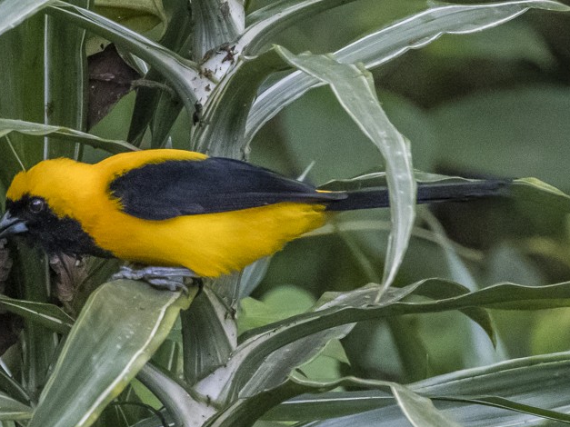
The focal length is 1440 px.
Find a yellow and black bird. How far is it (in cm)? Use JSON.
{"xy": [183, 209], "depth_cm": 63.3}
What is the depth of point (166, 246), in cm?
63.7
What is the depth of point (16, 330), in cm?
56.8
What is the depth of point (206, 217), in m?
0.639
